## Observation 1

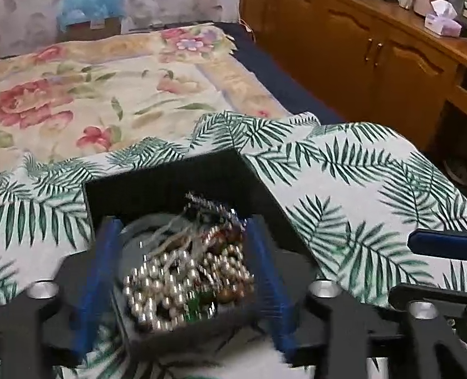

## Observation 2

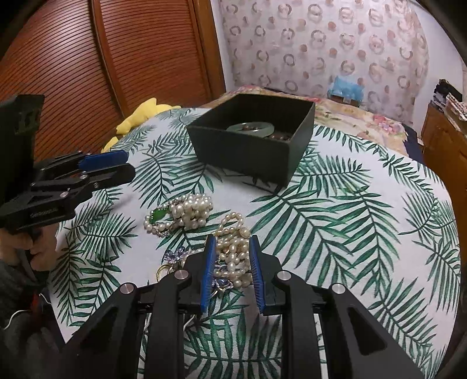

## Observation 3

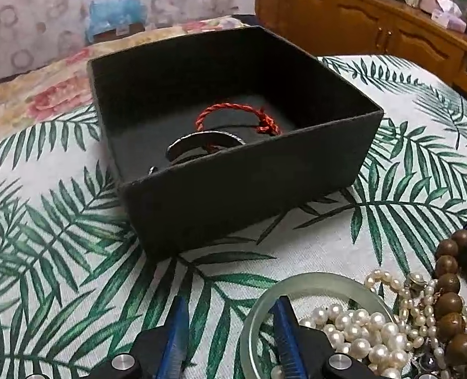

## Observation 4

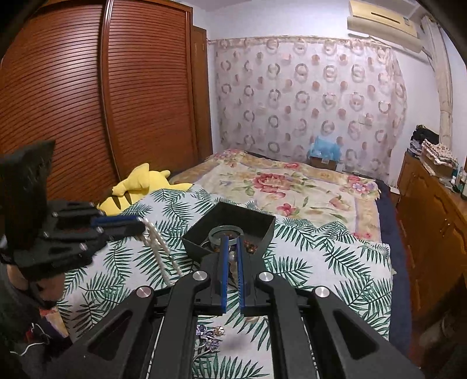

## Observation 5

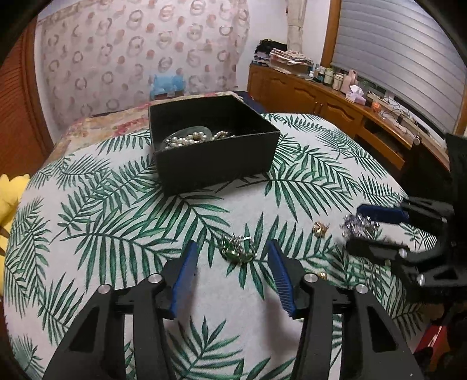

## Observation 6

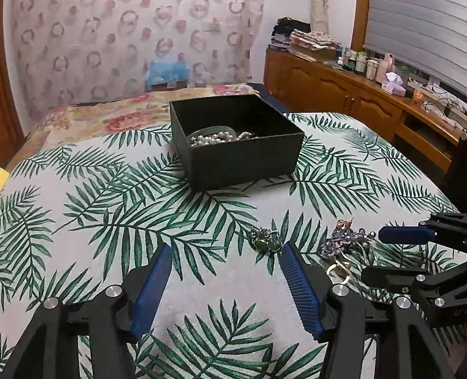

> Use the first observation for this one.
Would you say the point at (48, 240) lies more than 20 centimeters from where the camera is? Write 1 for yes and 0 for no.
1
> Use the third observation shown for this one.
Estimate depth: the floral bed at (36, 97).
86.5 centimeters
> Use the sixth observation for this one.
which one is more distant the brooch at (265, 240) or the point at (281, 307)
the brooch at (265, 240)
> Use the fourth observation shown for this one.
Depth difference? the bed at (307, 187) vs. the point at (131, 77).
36.0 centimeters
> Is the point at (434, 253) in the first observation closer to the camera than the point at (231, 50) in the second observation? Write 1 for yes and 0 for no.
1
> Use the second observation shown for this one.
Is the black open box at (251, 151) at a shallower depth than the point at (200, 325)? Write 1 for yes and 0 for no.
0
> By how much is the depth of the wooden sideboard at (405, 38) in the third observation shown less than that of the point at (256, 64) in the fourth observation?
61.9 centimeters
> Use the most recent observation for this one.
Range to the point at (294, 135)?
23.3 centimeters
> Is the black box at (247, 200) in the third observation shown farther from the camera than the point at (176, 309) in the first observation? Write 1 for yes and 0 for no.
0
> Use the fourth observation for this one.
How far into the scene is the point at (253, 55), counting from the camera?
161.4 centimeters
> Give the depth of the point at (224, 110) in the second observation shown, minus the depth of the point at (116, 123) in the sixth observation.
-74.1 centimeters
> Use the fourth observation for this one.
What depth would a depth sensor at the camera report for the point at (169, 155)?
123.1 centimeters
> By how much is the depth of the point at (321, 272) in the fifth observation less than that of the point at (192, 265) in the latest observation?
3.8 centimeters
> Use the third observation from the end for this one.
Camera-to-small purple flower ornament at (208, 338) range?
19.4 centimeters
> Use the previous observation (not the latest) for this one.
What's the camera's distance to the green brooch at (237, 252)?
13.8 centimeters
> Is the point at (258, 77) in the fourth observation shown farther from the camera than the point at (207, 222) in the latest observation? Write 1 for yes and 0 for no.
1
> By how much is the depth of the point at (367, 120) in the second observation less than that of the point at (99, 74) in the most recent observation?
69.7 centimeters
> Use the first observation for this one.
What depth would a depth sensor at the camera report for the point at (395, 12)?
123.6 centimeters
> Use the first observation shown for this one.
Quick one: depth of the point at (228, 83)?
106.3 centimeters
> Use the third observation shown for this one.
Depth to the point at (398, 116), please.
24.0 centimeters
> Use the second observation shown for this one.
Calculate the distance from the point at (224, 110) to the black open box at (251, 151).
11.4 centimeters
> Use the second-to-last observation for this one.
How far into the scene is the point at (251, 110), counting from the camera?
21.2 centimeters
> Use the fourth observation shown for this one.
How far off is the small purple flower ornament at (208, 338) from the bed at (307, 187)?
109.1 centimeters
